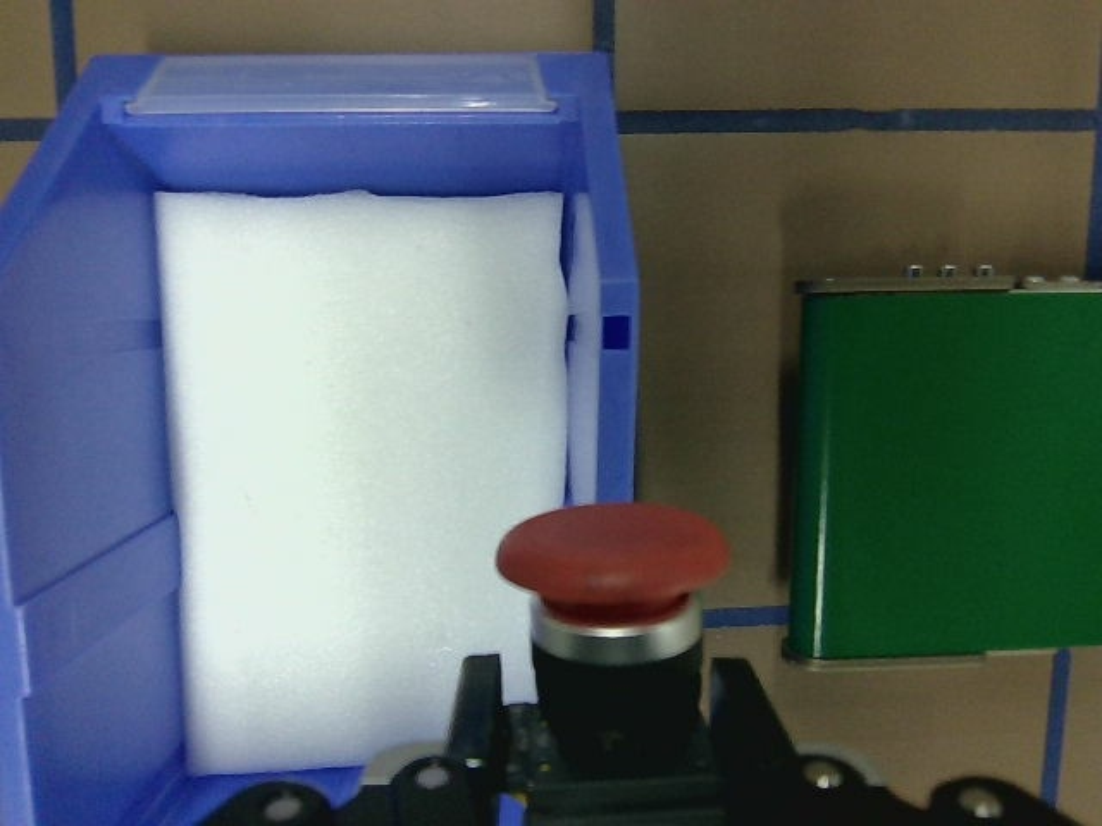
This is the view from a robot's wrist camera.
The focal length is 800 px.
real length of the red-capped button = 37 millimetres.
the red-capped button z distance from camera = 123 millimetres.
